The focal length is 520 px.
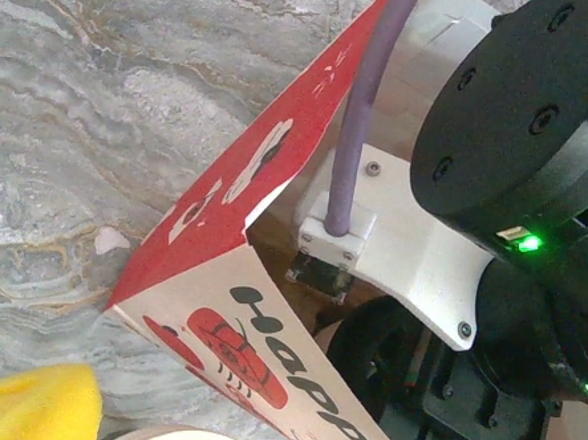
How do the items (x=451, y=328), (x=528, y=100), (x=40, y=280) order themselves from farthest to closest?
(x=40, y=280) → (x=451, y=328) → (x=528, y=100)

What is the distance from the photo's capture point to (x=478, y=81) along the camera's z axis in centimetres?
11.5

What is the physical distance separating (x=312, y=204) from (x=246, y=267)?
0.218 ft

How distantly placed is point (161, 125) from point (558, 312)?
0.31m

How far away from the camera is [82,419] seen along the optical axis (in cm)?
9.3

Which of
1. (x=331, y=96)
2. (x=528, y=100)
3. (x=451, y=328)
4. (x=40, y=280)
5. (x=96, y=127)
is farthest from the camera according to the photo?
(x=96, y=127)

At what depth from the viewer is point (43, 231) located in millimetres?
341

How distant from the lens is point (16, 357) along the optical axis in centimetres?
31.9

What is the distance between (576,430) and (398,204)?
0.533ft

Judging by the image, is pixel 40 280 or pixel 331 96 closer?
pixel 331 96

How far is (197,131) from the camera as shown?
1.320 feet

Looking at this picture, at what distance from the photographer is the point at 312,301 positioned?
0.37 meters

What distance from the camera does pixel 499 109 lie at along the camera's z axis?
103 millimetres

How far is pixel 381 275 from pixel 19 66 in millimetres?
306

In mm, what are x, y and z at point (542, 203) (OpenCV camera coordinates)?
(44, -3, 89)

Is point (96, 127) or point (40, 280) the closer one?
point (40, 280)

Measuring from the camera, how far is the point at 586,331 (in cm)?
15.0

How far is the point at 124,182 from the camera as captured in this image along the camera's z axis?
0.37 meters

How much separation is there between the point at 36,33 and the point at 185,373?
0.834 ft

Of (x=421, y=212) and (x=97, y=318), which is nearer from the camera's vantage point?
(x=421, y=212)

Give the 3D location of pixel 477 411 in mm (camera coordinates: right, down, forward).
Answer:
(66, 69, 184)

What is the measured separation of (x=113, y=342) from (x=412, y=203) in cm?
23.7

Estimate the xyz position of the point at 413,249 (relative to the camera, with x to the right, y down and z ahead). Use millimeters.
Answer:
(41, 10, 178)
